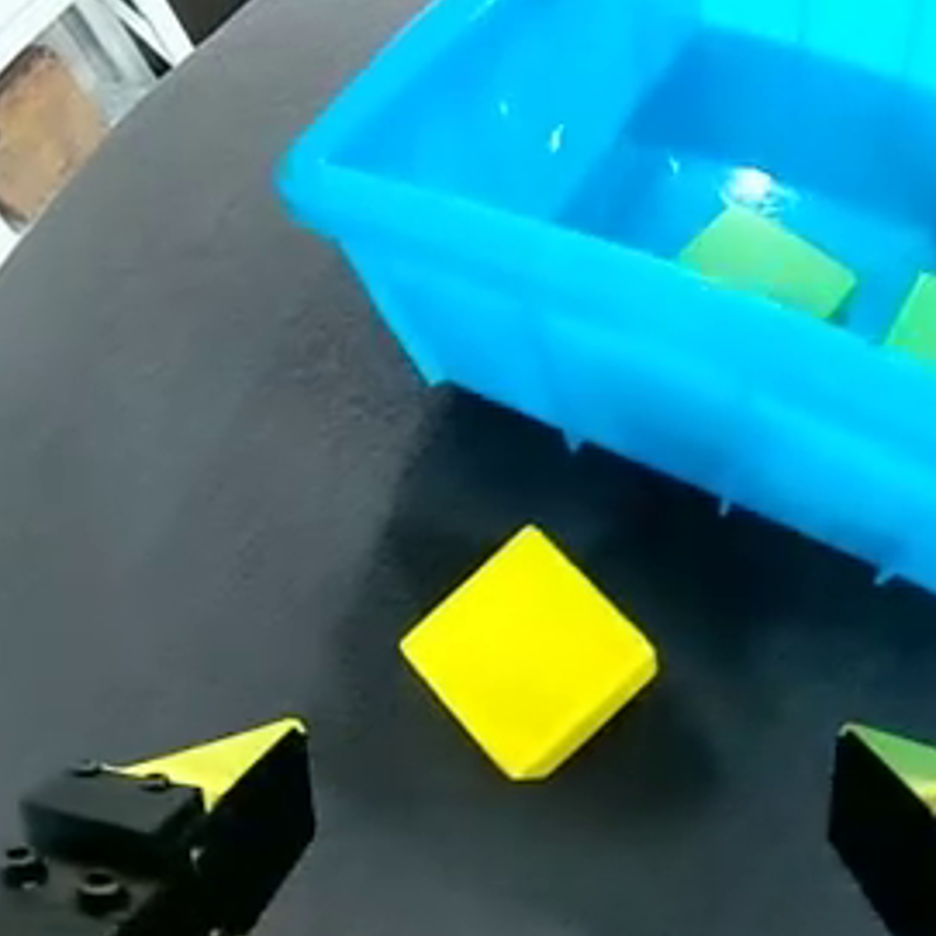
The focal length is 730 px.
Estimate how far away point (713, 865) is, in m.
0.121
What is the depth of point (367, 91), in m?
0.108
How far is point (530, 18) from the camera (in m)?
0.129
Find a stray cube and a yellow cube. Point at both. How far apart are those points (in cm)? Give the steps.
Stray cube: pixel (747, 250), depth ≈ 13.0 cm
Yellow cube: pixel (523, 654), depth ≈ 11.3 cm
Gap across the image ≈ 8.2 cm
Depth gap = 13.0 - 11.3 = 1.7 cm
Straight-line distance = sqrt(gap across the image^2 + depth gap^2) = sqrt(8.2^2 + 1.7^2) = 8.4 cm
